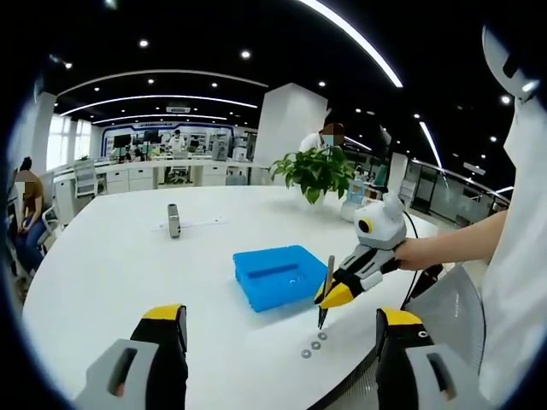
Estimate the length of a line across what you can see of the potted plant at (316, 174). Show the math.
True size: about 32.4 cm
Edges: (285, 181), (352, 168)
Size in pixels = sqrt((352 - 285)^2 + (181 - 168)^2) = 68 px
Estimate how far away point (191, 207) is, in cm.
67.9
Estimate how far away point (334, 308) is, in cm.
30.9
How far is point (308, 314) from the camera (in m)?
0.29
